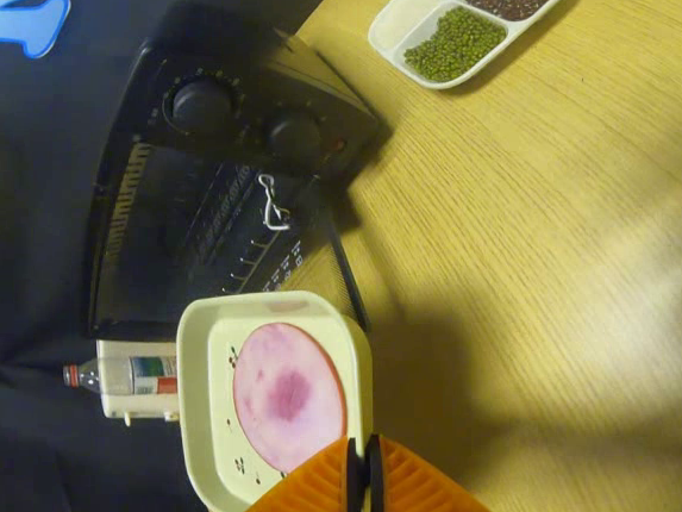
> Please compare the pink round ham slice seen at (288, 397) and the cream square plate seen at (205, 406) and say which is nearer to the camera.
The pink round ham slice.
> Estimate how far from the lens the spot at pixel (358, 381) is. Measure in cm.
13.2cm.
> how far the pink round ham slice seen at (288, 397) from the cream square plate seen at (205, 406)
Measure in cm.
8.7cm.
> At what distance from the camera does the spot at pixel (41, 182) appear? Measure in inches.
20.6in.
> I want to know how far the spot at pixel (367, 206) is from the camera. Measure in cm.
29.2cm.
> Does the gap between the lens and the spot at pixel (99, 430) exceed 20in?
Yes.
